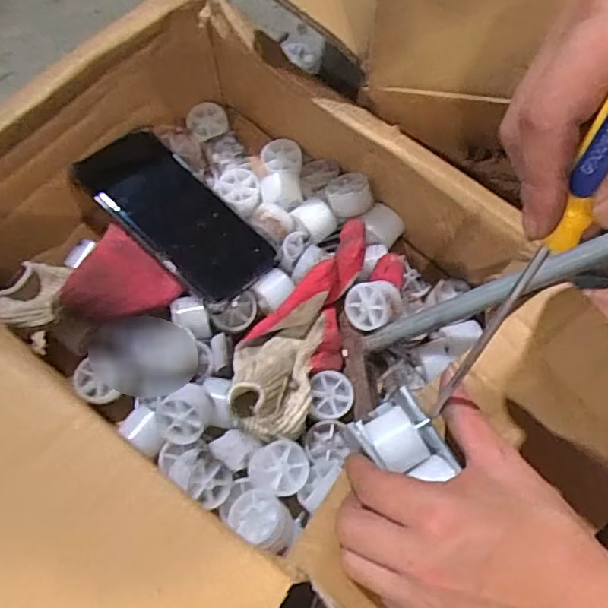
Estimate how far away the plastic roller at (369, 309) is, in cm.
43.2
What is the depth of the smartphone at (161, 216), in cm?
45.5
